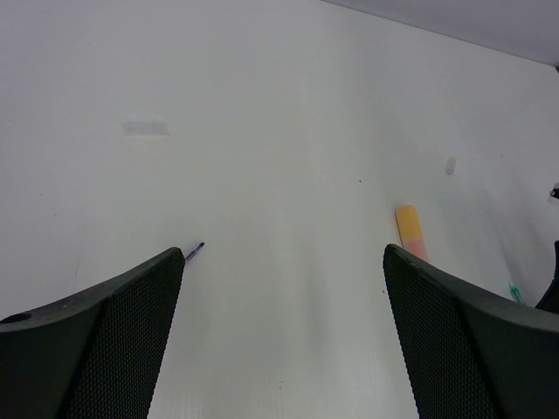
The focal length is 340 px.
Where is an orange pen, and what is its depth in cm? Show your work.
Position in the image: (410, 230)
Edge pixels: (399, 237), (421, 231)
Size in pixels = sqrt((421 - 399)**2 + (237 - 231)**2) = 23 px
Physical size ~ 2.6 cm
Distance from the camera = focal length * physical size / size in pixels = 340 * 2.6 / 23 = 38.4 cm
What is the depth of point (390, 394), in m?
0.321
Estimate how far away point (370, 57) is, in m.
0.545
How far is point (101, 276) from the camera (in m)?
0.290
